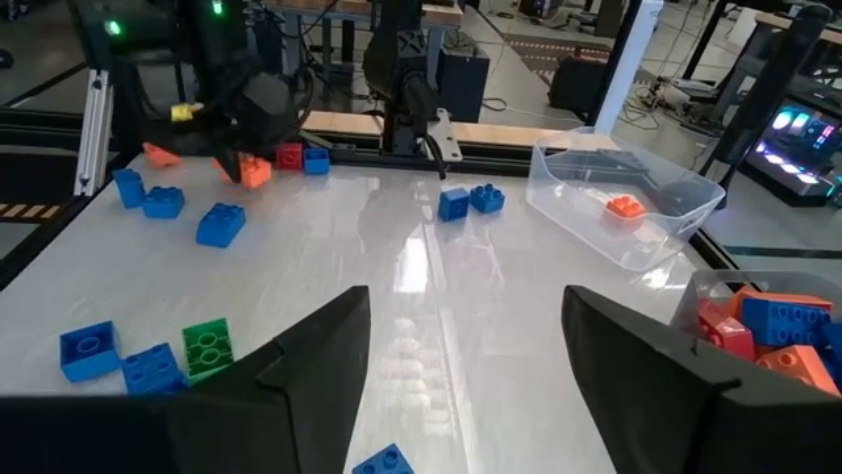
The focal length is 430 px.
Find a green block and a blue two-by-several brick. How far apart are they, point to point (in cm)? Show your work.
Green block: pixel (205, 336), depth ≈ 32.5 cm
Blue two-by-several brick: pixel (784, 323), depth ≈ 30.5 cm
Difference in the image plane ≈ 42.8 cm
Depth difference = 32.5 - 30.5 = 2.0 cm
Straight-line distance = sqrt(difference in the image plane^2 + depth difference^2) = sqrt(42.8^2 + 2.0^2) = 42.8 cm
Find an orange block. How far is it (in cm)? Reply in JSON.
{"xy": [793, 361], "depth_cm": 29.2}
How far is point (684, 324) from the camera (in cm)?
36.3
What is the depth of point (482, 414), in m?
0.322
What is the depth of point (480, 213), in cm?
53.9
